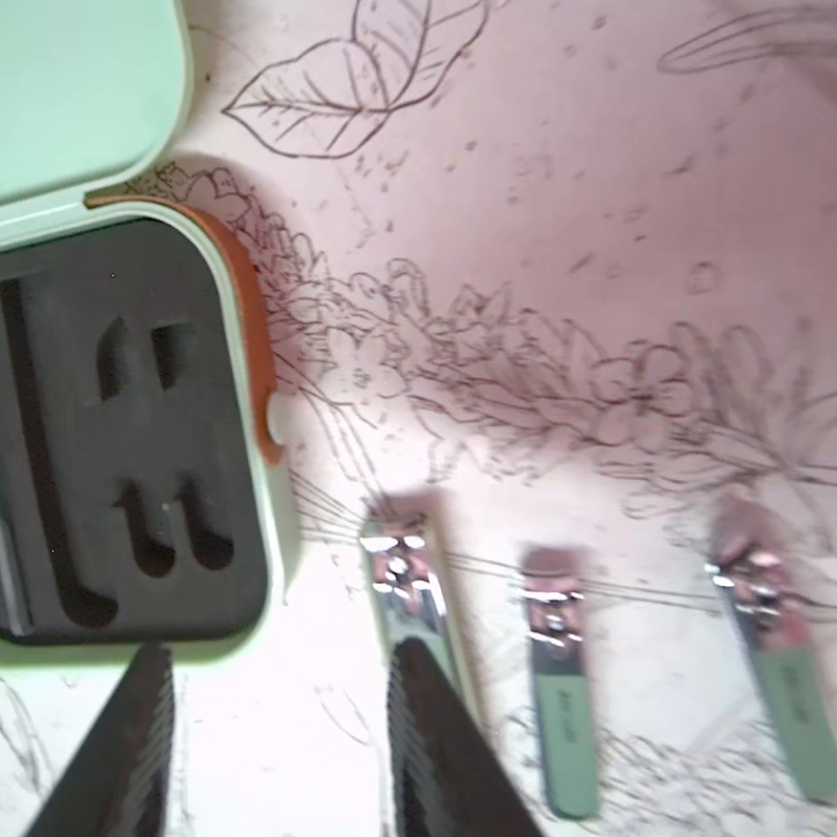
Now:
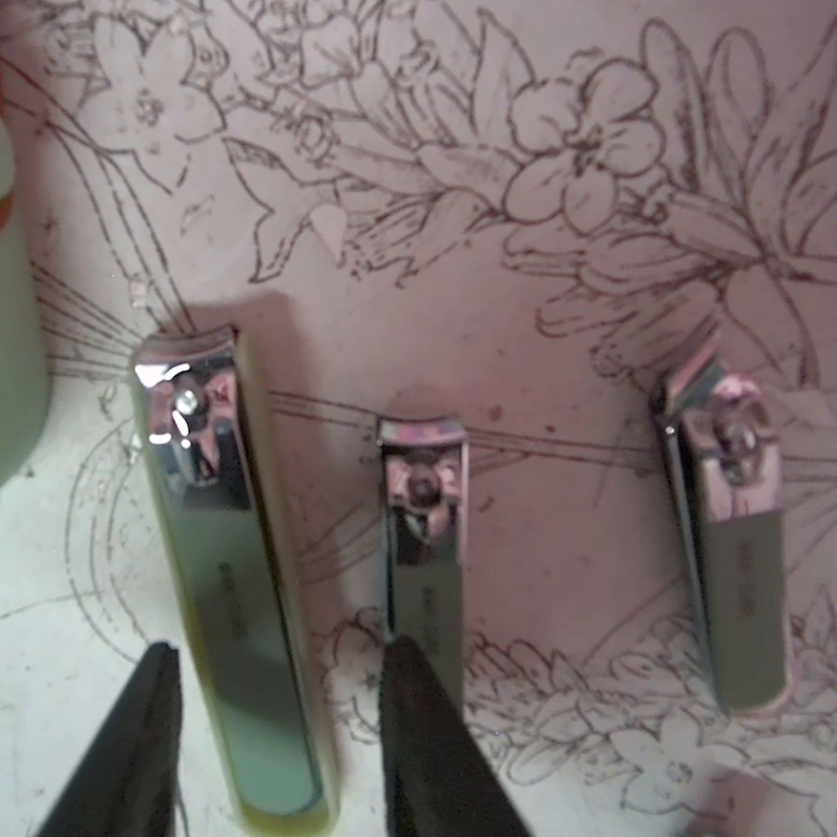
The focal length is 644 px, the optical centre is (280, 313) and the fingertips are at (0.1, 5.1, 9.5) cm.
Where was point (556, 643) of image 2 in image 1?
[666, 740]
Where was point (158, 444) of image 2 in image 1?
[382, 591]
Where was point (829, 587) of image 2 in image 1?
out of view
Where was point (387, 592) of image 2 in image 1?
[534, 694]
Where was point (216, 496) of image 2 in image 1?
[416, 624]
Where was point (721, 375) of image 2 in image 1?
[756, 549]
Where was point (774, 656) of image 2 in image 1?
[832, 756]
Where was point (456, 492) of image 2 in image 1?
[578, 625]
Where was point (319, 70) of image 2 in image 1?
[466, 355]
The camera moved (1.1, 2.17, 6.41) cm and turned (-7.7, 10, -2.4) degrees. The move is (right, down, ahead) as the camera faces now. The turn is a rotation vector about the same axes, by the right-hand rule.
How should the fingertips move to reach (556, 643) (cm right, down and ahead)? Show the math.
In image 1: (666, 740)
Lens distortion: small
Corrected for the turn = (666, 740) rotated by (7.7, -10, 2.4) degrees = (492, 610)
Disparity in x = 492 - 556 = -64 px
Pixels from centre = 492 - 280 = 212 px
Depth = (focal length * move right - pixels from centre * move ahead) / disparity = (644 * 1.1 - 212 * 6.41) / (-64) = (708.4 - 1358.92) / (-64) = -650.52 / (-64) = 10.2 cm
Right of the camera ≈ 4.4 cm
Down from the camera ≈ 4.9 cm
From the fingertips = (right, down, depth) - fingertips = (4.4, 4.9, 10.2) - (0.1, 5.1, 9.5) = (4.3, -0.2, 0.7) cm
Between the fingers? maybe
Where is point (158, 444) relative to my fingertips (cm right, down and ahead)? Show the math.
In image 1: (382, 591)
Lens distortion: small
Corrected for the turn = (382, 591) rotated by (7.7, -10, 2.4) degrees = (257, 492)
Disparity in x = 257 - 158 = 99 px
Pixels from centre = 257 - 280 = -23 px
Depth = (focal length * move right - pixels from centre * move ahead) / disparity = (644 * 1.1 - (-23) * 6.41) / 99 = (708.4 - (-147.43)) / 99 = 855.83 / 99 = 8.6 cm
Right of the camera ≈ -1.6 cm
Down from the camera ≈ 1.6 cm
From the fingertips = (right, down, depth) - fingertips = (-1.6, 1.6, 8.6) - (0.1, 5.1, 9.5) = (-1.7, -3.5, -0.9) cm
Between the fingers? no
